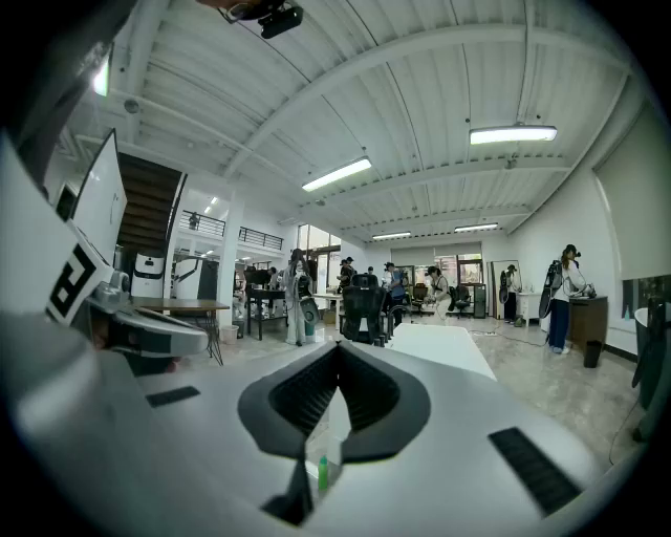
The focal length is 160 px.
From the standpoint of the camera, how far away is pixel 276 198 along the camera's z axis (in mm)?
3301

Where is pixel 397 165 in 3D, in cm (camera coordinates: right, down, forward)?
(99.4, -162.9, 225.3)

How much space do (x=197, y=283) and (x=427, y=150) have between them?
442.9cm

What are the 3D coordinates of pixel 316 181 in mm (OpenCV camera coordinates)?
(-331, -1308, 2327)

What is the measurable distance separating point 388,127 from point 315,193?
205.3 cm

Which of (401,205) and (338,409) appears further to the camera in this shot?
(401,205)

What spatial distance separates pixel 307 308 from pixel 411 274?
3.914 meters

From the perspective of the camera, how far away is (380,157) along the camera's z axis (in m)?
2.143

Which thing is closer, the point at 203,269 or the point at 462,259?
the point at 203,269

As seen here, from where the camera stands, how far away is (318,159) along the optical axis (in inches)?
89.11

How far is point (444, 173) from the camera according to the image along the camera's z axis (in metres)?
2.048

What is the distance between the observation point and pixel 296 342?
2549 mm

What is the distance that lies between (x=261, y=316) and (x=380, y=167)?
10.838 ft

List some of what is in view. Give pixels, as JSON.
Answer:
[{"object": "green cleaner bottle", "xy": [323, 473]}]

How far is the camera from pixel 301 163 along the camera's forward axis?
7.658 ft

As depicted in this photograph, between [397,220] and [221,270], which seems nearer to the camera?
[221,270]

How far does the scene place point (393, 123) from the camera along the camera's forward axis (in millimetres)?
1502

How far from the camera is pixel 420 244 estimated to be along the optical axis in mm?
4875
